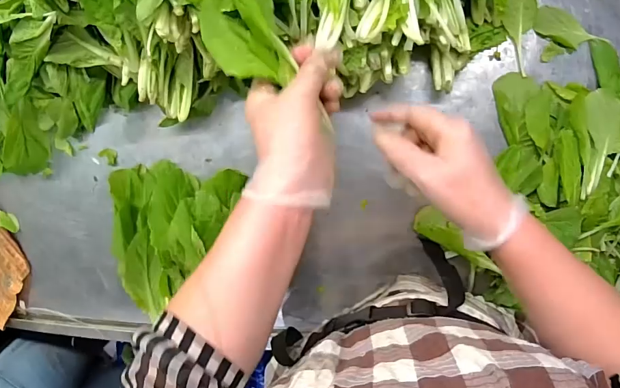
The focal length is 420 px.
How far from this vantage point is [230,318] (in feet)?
0.996

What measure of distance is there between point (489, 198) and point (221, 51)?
0.805 ft

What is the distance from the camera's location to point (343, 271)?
1.885 ft

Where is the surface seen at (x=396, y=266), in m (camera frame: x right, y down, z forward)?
(0.123, 0.102, 0.581)

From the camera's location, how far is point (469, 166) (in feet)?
1.010

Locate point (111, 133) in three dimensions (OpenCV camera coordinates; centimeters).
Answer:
(-29.3, -9.5, 56.7)

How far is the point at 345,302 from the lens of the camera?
0.577 metres

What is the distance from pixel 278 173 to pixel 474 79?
0.311m

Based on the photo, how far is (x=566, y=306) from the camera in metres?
0.280

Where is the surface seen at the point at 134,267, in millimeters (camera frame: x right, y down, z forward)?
(-233, 92, 513)

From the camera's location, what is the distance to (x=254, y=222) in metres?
0.320

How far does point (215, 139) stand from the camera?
0.541 meters

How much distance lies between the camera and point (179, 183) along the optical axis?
0.495m

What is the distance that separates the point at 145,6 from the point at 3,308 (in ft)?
2.109

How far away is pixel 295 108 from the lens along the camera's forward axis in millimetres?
328
